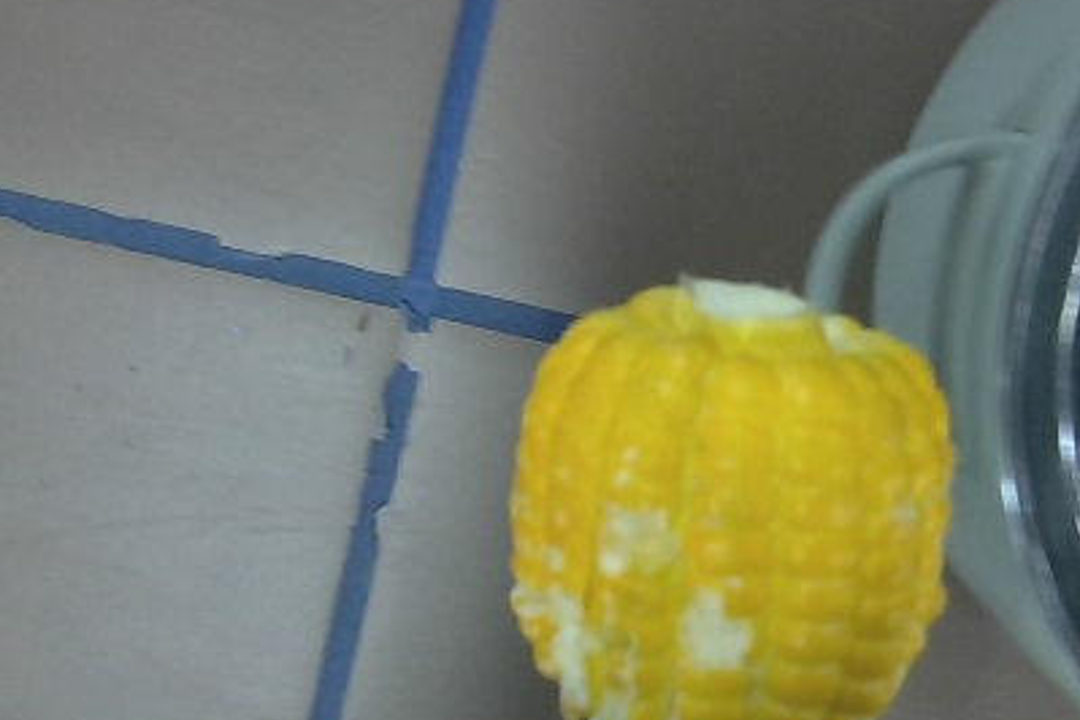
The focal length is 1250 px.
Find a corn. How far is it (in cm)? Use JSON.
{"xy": [729, 502], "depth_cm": 13.0}
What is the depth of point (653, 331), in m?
0.146
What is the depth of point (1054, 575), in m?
0.248
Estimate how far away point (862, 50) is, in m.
0.367
